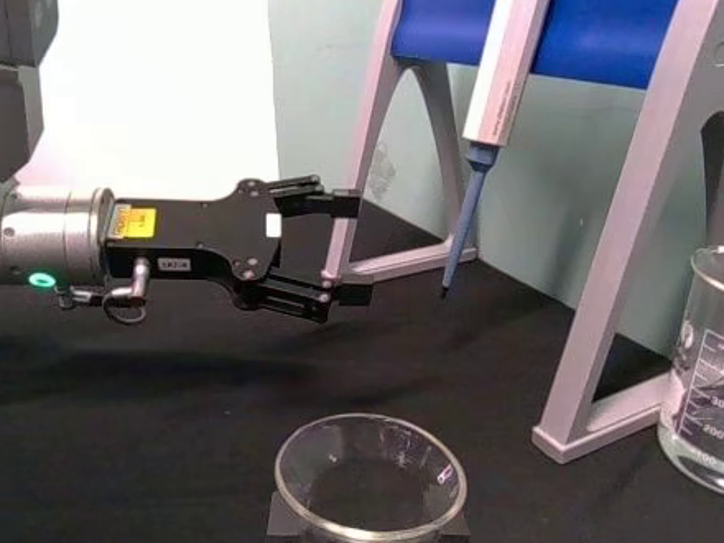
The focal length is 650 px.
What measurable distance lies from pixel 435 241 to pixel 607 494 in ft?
1.343

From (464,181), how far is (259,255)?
364 millimetres

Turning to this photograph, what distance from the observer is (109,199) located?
36.6 cm

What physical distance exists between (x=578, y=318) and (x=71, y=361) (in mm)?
361

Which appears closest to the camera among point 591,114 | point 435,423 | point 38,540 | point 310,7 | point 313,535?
point 313,535

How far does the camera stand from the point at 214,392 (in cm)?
43.8

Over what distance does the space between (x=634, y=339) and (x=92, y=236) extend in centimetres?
40.2

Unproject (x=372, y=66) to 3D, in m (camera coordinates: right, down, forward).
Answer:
(0.008, -0.171, 0.553)

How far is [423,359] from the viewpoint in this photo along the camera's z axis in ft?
1.586

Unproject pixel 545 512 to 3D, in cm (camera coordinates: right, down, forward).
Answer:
(9.7, 12.7, 33.8)

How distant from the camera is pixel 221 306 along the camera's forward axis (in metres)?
0.562

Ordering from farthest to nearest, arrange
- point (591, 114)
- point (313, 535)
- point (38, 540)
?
point (591, 114)
point (38, 540)
point (313, 535)

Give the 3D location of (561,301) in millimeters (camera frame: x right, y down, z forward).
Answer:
(176, 27, 579)

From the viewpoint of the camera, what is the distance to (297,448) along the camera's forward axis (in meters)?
0.155

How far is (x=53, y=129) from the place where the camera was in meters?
0.961

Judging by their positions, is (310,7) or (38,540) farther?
(310,7)

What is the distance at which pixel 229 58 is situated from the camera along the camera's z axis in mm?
1025

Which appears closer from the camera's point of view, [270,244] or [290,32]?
[270,244]

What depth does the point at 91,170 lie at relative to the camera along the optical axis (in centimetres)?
100.5

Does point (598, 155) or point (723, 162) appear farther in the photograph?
point (598, 155)

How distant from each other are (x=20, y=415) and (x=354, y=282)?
0.245 metres

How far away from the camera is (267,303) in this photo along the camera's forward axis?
14.15 inches

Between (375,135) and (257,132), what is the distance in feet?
1.849
